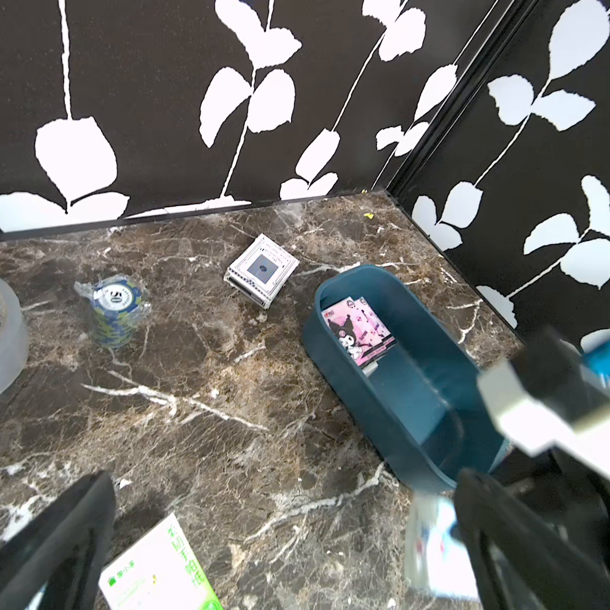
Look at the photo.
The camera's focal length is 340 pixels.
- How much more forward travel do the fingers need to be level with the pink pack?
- 26.3 cm.
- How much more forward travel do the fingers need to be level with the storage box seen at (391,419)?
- 17.9 cm.
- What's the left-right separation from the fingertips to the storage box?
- Right by 9.6 cm.
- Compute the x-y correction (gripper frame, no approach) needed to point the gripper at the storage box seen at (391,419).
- Right by 9.6 cm, down by 15.8 cm.
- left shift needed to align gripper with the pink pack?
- No.
